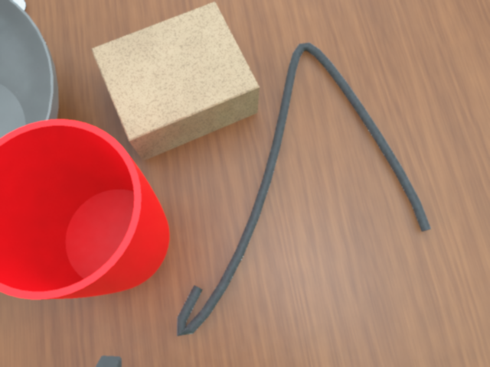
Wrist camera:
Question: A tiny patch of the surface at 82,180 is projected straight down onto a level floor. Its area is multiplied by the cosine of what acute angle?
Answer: 86°

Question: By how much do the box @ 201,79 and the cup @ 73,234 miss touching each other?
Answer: 18 mm

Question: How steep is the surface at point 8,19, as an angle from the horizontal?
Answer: 62°

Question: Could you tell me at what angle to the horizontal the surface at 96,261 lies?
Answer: 0°

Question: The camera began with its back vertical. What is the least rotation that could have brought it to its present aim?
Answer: 74°

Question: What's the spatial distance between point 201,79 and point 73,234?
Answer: 130 mm

